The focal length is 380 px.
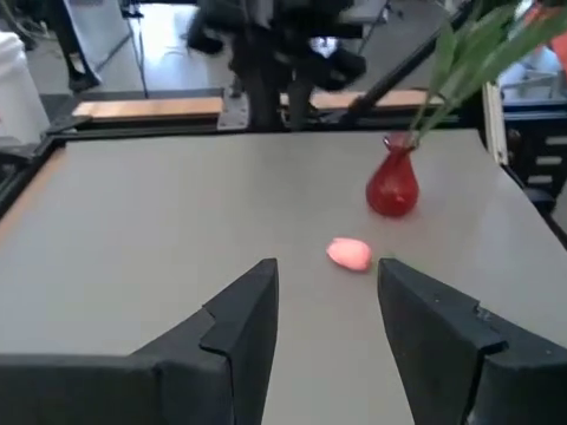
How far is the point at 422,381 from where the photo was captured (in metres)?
0.078

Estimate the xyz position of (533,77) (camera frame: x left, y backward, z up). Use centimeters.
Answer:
(-158.3, -236.6, 85.8)

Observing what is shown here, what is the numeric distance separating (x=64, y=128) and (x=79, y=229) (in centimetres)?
27.6

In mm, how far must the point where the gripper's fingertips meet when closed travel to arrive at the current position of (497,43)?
286

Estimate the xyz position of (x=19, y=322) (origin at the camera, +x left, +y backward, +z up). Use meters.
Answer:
(0.267, -0.391, -0.112)

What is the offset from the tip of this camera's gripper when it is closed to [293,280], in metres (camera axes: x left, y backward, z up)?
(0.002, -0.307, -0.054)

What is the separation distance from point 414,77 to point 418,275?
0.600 metres

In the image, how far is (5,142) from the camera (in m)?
2.163

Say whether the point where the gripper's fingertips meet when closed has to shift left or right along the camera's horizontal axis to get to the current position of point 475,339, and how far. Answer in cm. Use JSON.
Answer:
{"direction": "right", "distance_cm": 1.8}

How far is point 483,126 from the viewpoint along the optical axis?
61.9 cm

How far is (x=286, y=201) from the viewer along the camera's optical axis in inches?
20.31

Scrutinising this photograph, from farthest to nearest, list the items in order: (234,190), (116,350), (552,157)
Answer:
(552,157), (234,190), (116,350)

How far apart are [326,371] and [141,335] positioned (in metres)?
0.181

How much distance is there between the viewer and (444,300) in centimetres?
7.7

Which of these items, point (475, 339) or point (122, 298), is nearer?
point (475, 339)

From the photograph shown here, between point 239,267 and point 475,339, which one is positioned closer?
point 475,339

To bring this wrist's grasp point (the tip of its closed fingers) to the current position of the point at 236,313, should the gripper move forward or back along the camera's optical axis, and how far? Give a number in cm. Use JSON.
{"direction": "back", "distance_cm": 3.7}

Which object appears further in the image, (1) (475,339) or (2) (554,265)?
(2) (554,265)

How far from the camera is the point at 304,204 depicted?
1.674ft

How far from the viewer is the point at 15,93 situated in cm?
202.5

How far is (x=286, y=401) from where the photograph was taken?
31.9 cm

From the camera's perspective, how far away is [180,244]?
0.464m

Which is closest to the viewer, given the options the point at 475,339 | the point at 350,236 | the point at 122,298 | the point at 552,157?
the point at 475,339

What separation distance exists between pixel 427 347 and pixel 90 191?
1.854ft

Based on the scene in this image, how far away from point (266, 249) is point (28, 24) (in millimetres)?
4228

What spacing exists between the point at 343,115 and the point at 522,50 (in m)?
0.376

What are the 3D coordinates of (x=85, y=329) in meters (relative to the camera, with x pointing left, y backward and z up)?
(0.196, -0.381, -0.116)
